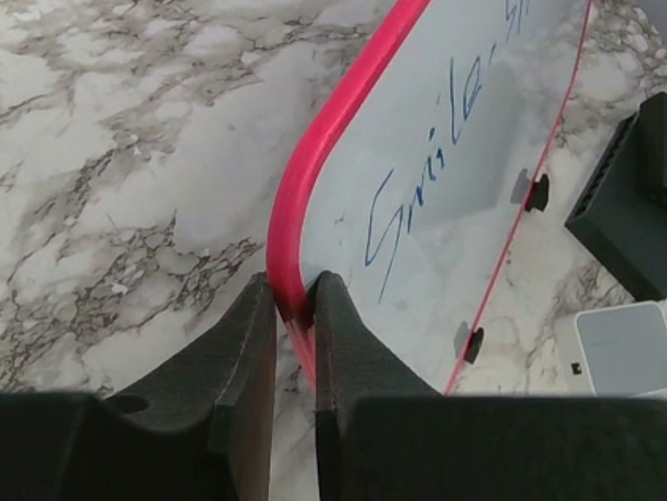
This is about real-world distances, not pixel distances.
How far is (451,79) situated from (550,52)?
20.0 centimetres

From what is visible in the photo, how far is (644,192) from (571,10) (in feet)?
0.725

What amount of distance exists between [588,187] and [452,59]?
0.387 m

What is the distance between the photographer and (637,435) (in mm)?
34

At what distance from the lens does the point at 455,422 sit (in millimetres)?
34

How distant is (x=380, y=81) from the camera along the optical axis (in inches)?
5.56

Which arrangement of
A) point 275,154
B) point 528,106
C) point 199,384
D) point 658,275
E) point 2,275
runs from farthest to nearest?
point 658,275
point 275,154
point 528,106
point 2,275
point 199,384

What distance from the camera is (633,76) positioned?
623mm

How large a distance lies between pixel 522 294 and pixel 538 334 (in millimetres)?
31

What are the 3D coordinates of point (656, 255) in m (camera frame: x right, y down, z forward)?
(0.271, 0.004, 0.521)

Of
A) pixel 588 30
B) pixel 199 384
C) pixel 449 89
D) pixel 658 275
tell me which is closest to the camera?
pixel 199 384

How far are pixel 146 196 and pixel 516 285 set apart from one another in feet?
0.911

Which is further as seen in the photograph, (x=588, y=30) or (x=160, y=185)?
(x=588, y=30)

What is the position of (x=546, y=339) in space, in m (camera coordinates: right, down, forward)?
(0.159, 0.066, 0.471)

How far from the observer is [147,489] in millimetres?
47

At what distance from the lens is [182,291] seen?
0.358 meters

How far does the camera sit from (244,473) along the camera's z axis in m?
0.074

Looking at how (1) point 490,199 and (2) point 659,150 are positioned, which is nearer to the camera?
(1) point 490,199

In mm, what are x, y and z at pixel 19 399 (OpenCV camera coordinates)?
(-17, 8, 34)

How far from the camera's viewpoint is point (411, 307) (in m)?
0.239

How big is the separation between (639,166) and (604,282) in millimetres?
113

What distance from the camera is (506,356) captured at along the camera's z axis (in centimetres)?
44.9

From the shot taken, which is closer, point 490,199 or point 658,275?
point 490,199
